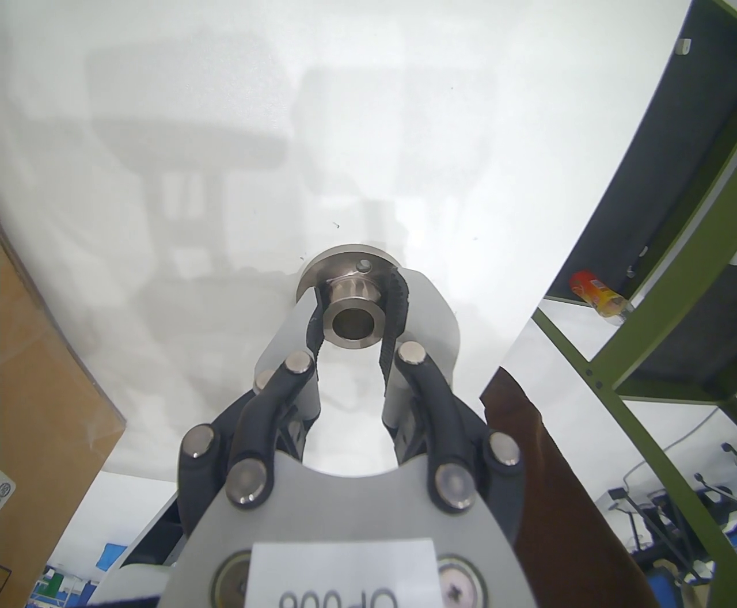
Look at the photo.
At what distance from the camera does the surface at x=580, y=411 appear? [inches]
I'd estimate 48.2 in.

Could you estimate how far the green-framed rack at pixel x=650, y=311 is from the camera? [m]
Around 0.372 m.

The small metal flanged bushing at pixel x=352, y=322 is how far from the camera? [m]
0.122 m.

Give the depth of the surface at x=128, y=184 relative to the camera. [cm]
10.8 cm.

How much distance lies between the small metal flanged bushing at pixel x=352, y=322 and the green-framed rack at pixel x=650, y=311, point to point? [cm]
Around 49.3 cm.

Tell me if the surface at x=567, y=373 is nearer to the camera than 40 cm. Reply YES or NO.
NO

